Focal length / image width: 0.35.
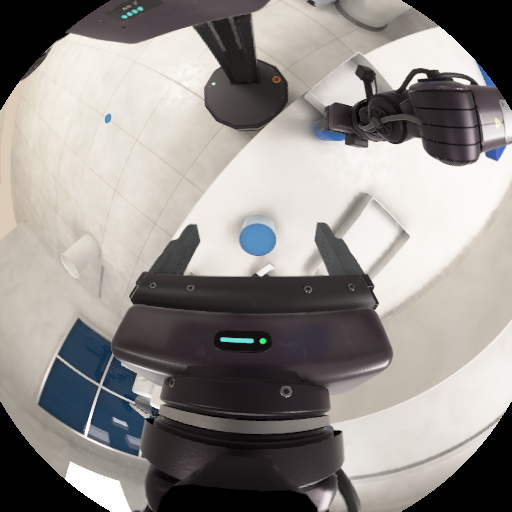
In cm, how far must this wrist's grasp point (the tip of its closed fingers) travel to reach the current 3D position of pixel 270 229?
31.4

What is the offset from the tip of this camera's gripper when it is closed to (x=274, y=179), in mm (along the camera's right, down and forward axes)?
(51, -189, 297)

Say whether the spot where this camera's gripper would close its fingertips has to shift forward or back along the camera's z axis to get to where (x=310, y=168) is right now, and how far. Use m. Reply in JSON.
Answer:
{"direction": "forward", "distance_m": 0.271}

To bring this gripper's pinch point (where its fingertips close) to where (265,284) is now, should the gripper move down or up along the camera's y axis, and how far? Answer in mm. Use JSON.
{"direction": "down", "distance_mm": 35}

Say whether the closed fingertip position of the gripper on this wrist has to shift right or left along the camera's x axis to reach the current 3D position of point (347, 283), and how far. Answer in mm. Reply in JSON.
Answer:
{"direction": "right", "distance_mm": 41}

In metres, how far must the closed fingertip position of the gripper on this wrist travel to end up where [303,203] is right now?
0.385

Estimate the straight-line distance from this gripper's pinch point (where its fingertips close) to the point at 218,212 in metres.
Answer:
0.397

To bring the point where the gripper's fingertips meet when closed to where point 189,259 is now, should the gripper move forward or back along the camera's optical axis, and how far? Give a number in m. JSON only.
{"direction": "back", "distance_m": 0.021}

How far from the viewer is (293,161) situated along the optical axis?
426 mm

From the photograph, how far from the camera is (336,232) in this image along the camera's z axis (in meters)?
0.538

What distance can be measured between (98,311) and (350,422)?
179.03 inches

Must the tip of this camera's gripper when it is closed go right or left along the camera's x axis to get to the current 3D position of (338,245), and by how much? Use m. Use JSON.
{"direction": "right", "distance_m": 0.060}

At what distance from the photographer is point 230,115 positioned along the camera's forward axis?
82.0 centimetres

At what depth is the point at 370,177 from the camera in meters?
0.424

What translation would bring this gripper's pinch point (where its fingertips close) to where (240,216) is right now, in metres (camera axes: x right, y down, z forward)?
(-0.048, -0.098, 0.369)

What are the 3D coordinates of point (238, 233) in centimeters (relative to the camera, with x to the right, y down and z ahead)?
(-5.6, -7.2, 56.6)

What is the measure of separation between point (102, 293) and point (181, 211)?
265.2cm

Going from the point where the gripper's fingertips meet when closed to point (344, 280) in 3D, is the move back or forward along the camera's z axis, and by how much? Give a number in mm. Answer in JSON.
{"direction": "back", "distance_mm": 88}

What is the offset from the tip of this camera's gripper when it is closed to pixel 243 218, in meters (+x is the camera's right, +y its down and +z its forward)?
(-0.039, -0.092, 0.372)

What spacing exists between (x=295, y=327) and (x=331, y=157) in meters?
0.499
